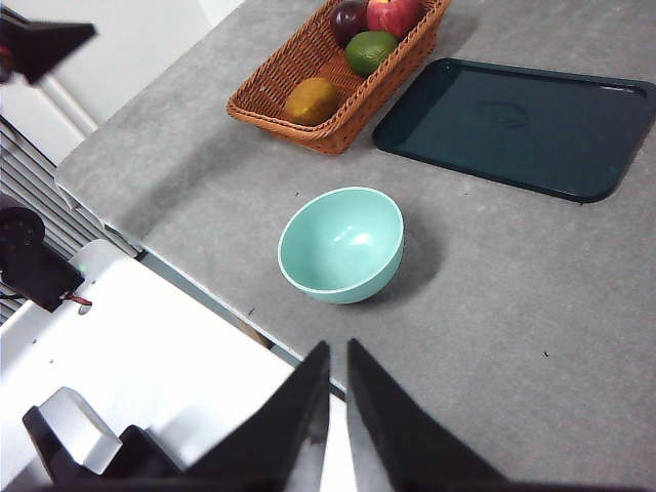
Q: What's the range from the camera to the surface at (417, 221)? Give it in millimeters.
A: 468 mm
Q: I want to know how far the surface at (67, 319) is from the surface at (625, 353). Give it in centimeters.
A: 56.9 cm
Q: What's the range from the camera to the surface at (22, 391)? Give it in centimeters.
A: 50.7 cm
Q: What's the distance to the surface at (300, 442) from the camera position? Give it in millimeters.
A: 78 mm
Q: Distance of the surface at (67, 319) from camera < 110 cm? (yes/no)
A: yes
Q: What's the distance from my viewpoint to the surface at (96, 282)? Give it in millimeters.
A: 572 mm
